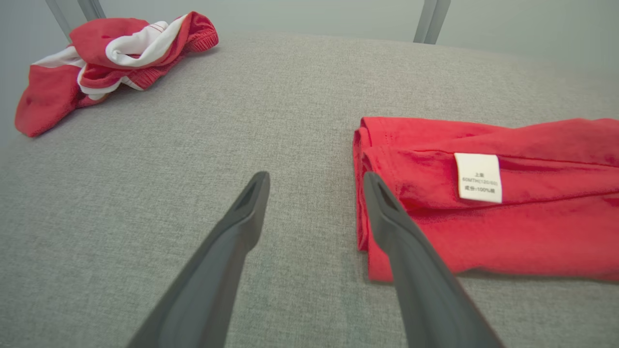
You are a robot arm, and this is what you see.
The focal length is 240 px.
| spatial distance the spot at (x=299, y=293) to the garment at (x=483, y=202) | 12 cm |
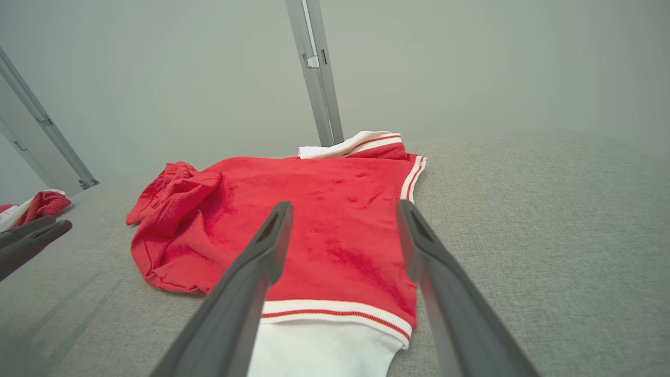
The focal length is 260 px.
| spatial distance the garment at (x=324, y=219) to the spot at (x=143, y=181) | 42 cm |
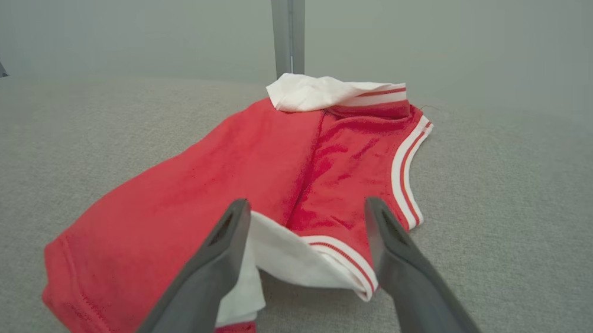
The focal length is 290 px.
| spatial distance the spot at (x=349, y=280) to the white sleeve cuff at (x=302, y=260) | 3 cm |
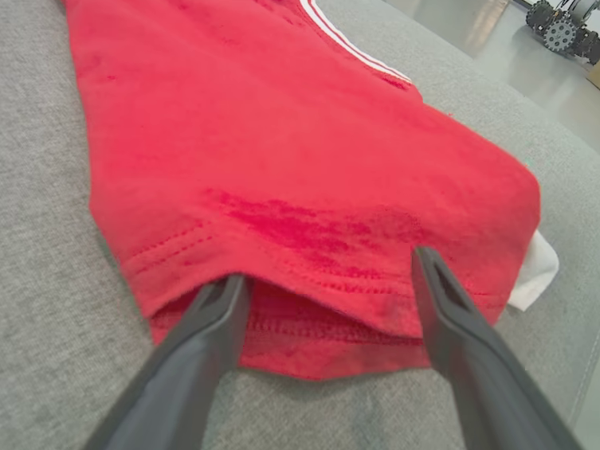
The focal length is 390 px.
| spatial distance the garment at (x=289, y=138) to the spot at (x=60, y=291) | 9 cm |
